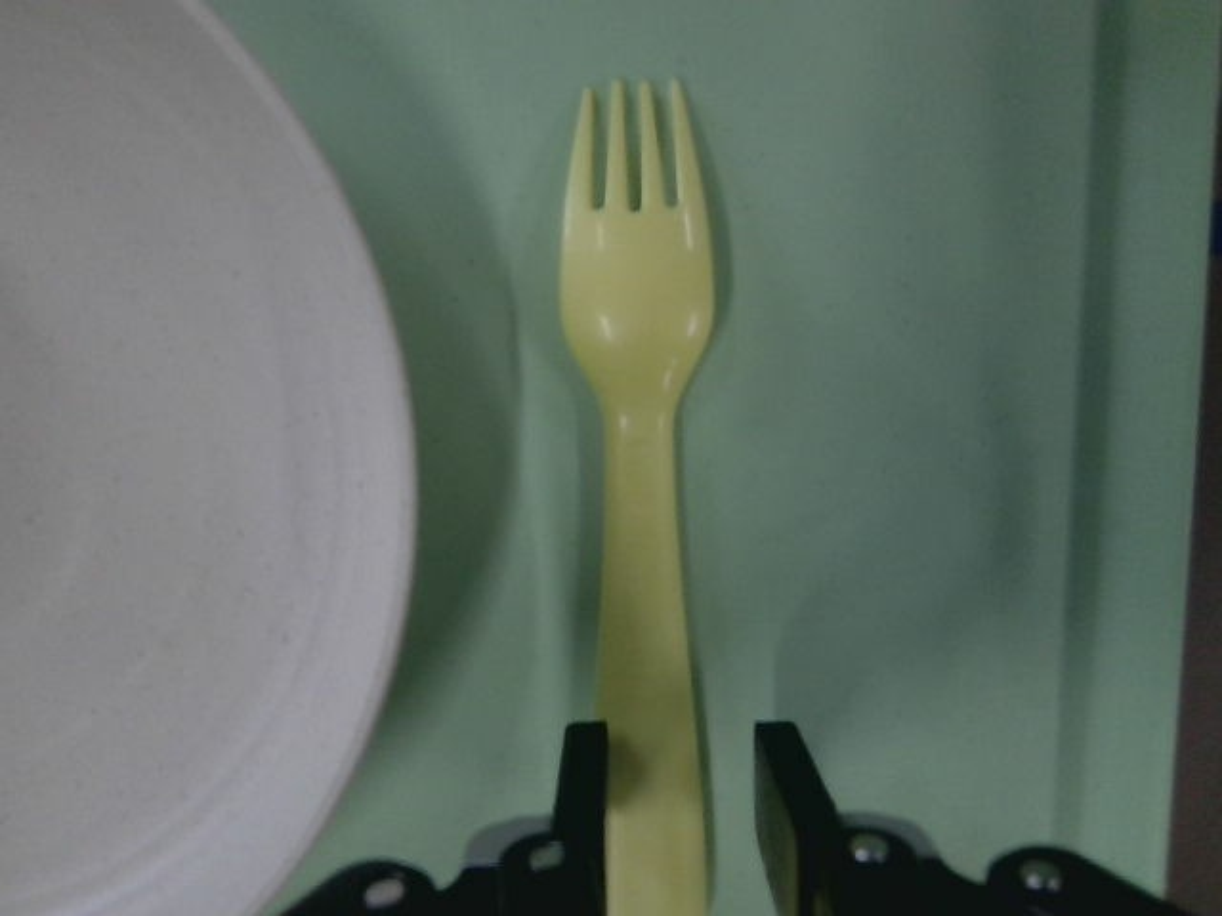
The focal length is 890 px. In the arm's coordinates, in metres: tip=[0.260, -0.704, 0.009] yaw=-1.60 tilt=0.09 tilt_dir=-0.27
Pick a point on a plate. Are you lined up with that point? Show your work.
Plate: at (210, 485)
Going straight down, the gripper lands at: (681, 779)
Offset right in the picture ≈ -0.083 m
Offset up in the picture ≈ 0.056 m
Picture right, in the arm's axes = (cos(yaw), sin(yaw)) = (cos(-1.60), sin(-1.60)) = (-0.029, -1.000)
Picture up, in the arm's axes = (-sin(yaw), cos(yaw)) = (1.000, -0.029)
Move = offset right × picture right + offset up × picture up = -0.083 × (-0.029, -1.000) + 0.056 × (1.000, -0.029) = (0.058, 0.081) m
New position = tip + move = (0.260, -0.704) + (0.058, 0.081) = (0.318, -0.623) m
Distance to move = √(0.058² + 0.081²) = 0.100 m
Lined up (within 0.02 m)? 0.100 ≥ 0.02, so no
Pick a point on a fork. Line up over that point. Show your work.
Fork: at (634, 256)
Going straight down, the gripper lands at: (681, 779)
Offset right in the picture ≈ -0.006 m
Offset up in the picture ≈ 0.092 m
Picture right, in the arm's axes = (cos(yaw), sin(yaw)) = (cos(-1.60), sin(-1.60)) = (-0.029, -1.000)
Picture up, in the arm's axes = (-sin(yaw), cos(yaw)) = (1.000, -0.029)
Move = offset right × picture right + offset up × picture up = -0.006 × (-0.029, -1.000) + 0.092 × (1.000, -0.029) = (0.092, 0.003) m
New position = tip + move = (0.260, -0.704) + (0.092, 0.003) = (0.352, -0.701) m
Distance to move = √(0.092² + 0.003²) = 0.092 m
Lined up before moving (within 0.02 m)? 0.092 ≥ 0.02, so no
